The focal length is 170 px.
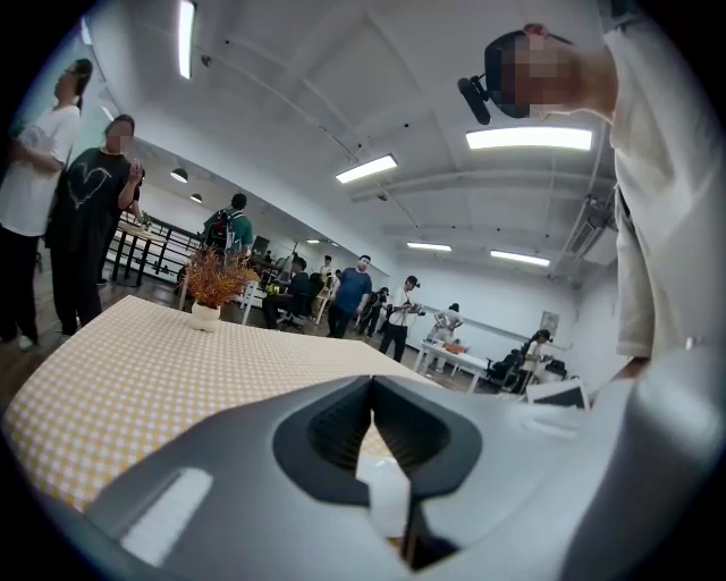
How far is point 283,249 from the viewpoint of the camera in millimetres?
6008

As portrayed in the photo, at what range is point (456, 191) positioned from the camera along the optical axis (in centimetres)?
245.7

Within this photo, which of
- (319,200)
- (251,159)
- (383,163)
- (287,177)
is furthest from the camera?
(319,200)

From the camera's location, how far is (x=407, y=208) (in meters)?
3.78

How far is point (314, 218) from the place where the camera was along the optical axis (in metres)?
3.62

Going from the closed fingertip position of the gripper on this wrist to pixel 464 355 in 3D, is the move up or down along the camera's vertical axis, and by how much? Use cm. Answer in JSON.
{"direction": "down", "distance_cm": 81.2}

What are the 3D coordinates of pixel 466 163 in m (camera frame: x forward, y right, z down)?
(2.087, 1.556, -1.956)

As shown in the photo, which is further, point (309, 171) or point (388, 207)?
point (388, 207)

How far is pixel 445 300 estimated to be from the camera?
460.5 centimetres

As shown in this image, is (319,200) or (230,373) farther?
(319,200)

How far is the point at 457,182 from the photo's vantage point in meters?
2.39

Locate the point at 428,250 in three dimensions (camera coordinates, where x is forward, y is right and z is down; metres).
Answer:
(4.875, 1.835, -1.172)

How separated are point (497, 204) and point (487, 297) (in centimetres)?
242.8

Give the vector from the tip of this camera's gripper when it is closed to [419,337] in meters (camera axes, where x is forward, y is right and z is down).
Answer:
(4.730, 1.542, 1.370)

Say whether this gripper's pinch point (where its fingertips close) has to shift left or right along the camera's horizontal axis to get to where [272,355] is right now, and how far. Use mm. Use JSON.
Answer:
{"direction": "left", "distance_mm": 306}

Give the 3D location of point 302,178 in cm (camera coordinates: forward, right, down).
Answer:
(316.5, -137.3, -237.1)

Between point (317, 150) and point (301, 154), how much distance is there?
369mm

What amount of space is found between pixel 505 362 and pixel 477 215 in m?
3.50

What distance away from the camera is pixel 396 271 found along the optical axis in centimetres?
564.0

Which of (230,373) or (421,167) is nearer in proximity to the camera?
(230,373)

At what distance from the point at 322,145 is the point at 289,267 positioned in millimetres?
2523

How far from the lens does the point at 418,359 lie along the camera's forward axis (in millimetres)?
2083

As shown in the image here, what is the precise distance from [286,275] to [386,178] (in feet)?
9.18

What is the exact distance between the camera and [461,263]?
4493mm

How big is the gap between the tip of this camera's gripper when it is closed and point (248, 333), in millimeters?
636

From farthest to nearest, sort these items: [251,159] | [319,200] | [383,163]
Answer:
[319,200]
[251,159]
[383,163]

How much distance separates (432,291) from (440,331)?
1.61 m
